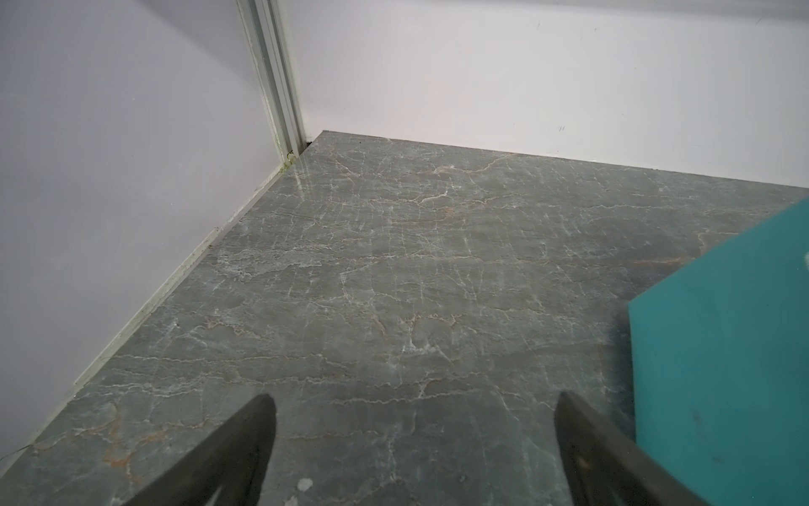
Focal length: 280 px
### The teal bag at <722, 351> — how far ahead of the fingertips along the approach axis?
About 3.7 cm, forward only.

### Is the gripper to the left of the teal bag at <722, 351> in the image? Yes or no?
yes

